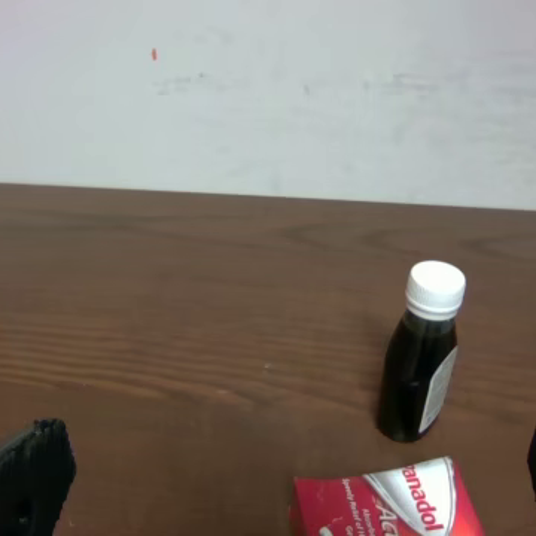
Compared with the jaws, the bottle is off to the right.
Getting the TCP in line with the red packet takes 54 mm to the right and 128 mm down.
For alignment with the white cap, the direction of travel is right.
The remaining forward travel before the fingers are even with the bottle is 151 mm.
